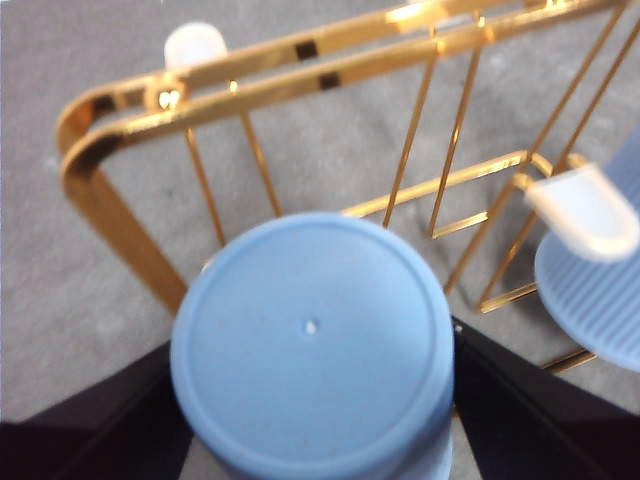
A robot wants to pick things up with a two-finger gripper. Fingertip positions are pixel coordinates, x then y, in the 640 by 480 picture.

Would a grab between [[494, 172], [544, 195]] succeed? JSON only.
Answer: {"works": true}

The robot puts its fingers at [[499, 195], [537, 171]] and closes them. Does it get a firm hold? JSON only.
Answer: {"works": false, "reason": "slips"}

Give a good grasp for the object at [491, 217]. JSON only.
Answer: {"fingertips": [[496, 179], [533, 199]]}

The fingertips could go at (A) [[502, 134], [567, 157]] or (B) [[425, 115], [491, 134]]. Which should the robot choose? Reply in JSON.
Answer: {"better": "B", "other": "misses"}

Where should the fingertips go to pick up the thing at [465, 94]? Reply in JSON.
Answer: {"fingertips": [[427, 118], [486, 137]]}

